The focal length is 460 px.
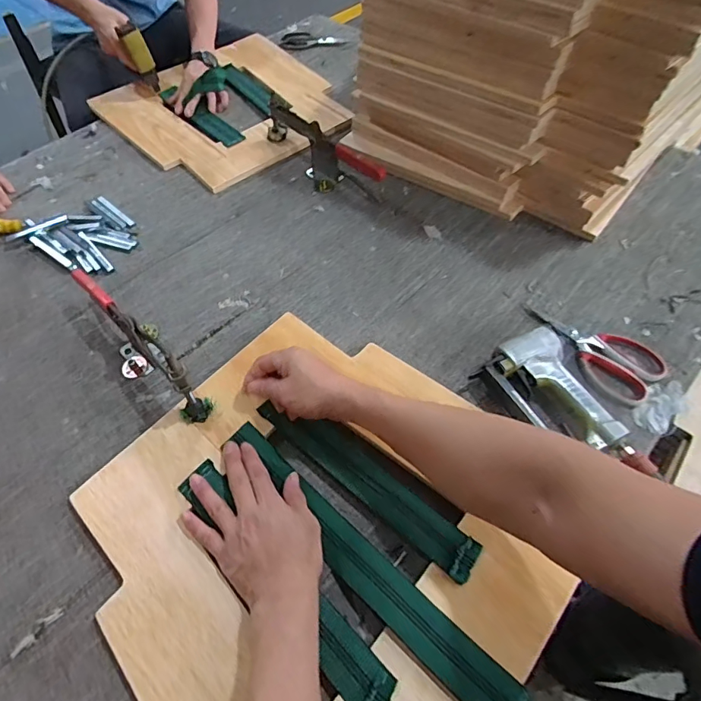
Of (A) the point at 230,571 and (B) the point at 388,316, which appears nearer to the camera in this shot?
(A) the point at 230,571

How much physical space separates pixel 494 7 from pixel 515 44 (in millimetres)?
57

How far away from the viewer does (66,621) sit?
48.8cm

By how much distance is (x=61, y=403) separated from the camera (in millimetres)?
617

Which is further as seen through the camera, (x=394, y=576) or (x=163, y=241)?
(x=163, y=241)

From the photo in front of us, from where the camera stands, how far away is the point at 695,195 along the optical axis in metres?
0.847

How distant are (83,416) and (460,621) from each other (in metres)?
0.514

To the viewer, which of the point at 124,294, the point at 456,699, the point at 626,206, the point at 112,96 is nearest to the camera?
the point at 456,699

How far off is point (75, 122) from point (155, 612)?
3.613 feet

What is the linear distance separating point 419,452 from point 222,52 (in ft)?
3.792

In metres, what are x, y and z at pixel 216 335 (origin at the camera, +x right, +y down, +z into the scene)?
(-0.205, -0.024, 0.683)

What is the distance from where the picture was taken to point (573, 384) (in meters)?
0.612

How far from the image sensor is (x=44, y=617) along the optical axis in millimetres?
487

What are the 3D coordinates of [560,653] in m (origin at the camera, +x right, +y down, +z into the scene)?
(0.327, 0.473, 0.804)

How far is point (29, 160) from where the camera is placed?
90.3cm

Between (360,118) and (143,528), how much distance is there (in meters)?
0.785

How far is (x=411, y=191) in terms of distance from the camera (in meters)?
0.860

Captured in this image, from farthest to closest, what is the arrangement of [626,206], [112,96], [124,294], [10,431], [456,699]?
[112,96] → [626,206] → [124,294] → [10,431] → [456,699]

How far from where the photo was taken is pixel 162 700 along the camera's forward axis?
1.471ft

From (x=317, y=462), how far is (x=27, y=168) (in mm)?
878

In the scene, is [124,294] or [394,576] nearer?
[394,576]

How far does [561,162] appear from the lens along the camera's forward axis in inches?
28.39

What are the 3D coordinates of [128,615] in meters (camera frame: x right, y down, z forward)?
(-0.230, 0.270, 0.482)
